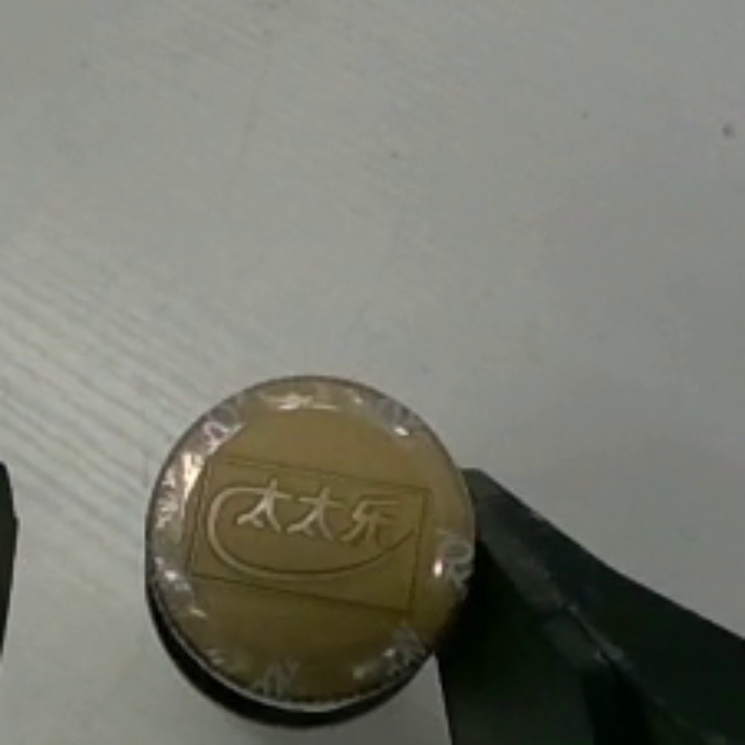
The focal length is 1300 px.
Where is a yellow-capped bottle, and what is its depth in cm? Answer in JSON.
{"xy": [314, 545], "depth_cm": 10.7}
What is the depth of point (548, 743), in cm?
9.5
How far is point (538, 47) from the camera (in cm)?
28.0
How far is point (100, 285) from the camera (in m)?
0.271
